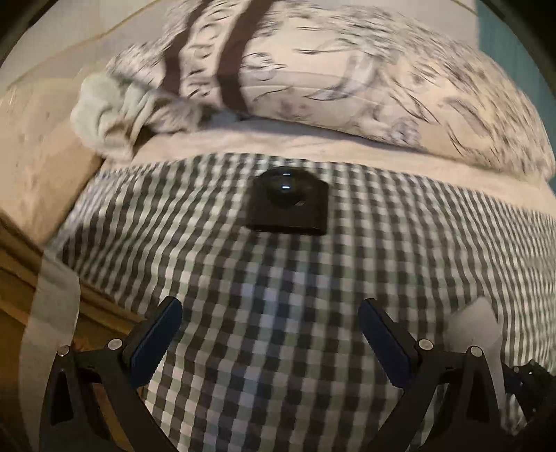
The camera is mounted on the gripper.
Q1. Report the depth value at the spot at pixel <410, 228>. Reply in plain English.
A1. The camera is separated from the spot at pixel <410, 228> by 6.8 inches.

Q2. distance from camera to the spot at pixel <360, 264>? Reply in plain English.
A2. The range from the camera to the spot at pixel <360, 264> is 6.3 inches.

Q3. Give me the range from the camera to the black box at <288, 208>. Reply in plain English.
A3. The black box at <288, 208> is at a depth of 6.6 inches.

